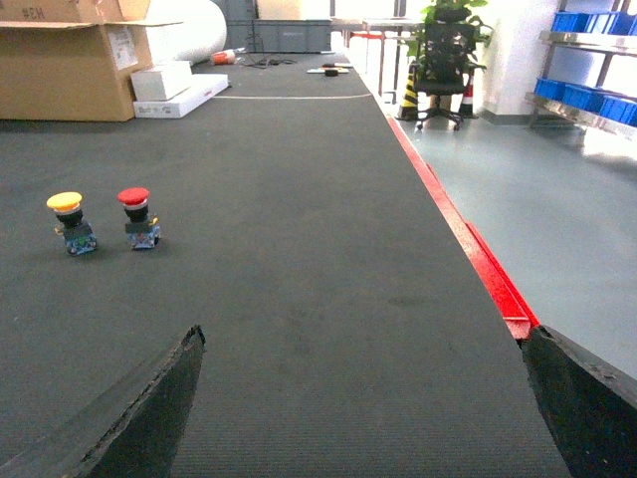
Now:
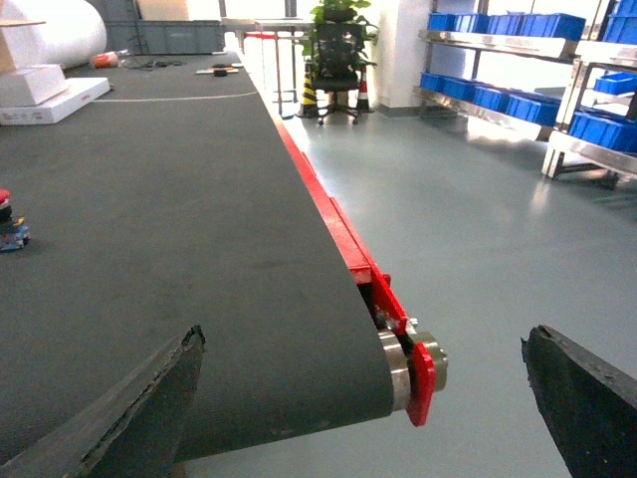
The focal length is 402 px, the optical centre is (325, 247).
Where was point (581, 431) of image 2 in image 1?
on the gripper
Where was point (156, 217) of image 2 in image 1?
[279, 227]
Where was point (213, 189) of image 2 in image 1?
[335, 200]
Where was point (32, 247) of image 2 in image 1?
[162, 247]
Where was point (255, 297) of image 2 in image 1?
[394, 340]
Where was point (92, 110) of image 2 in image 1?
[212, 106]
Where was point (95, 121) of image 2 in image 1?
[215, 118]
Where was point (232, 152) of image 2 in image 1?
[351, 160]
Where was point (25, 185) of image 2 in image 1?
[155, 180]
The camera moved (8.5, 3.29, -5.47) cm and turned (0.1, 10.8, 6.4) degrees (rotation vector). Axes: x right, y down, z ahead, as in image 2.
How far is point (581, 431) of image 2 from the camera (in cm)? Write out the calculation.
Same point in image 1: it moves with the camera, so can't triangulate
Depth ≈ 8.0 cm
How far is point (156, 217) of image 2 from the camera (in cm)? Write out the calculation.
Same point in image 1: (279, 227)
Lens distortion: small
Without the rotation = (279, 227) rotated by (-0.1, -10.8, -6.4) degrees = (198, 237)
Shift in x = 198 − 156 = 42 px
Pixels from centre = 198 − 325 = -127 px
Depth = (focal length × move right − pixels from centre × move ahead) / shift = (402 × 8.5 − (-127) × (-5.47)) / 42 = (3417 − 694.69) / 42 = 2722.31 / 42 = 64.8 cm
